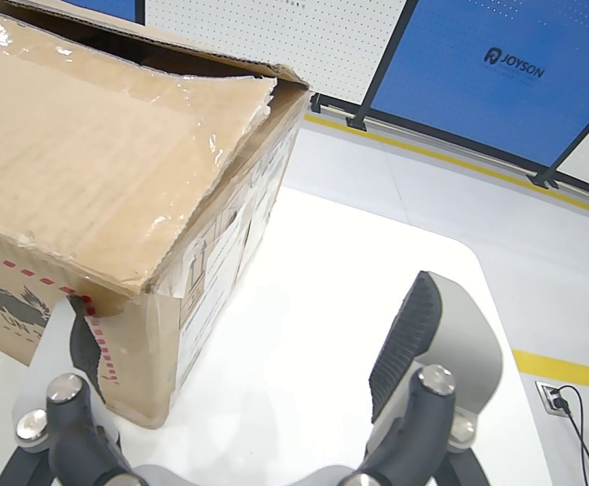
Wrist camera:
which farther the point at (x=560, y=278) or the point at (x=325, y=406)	point at (x=560, y=278)
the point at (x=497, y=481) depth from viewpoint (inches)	10.6
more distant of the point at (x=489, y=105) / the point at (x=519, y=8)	point at (x=489, y=105)
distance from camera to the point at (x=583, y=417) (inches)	42.6
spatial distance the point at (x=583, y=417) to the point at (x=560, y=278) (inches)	28.6
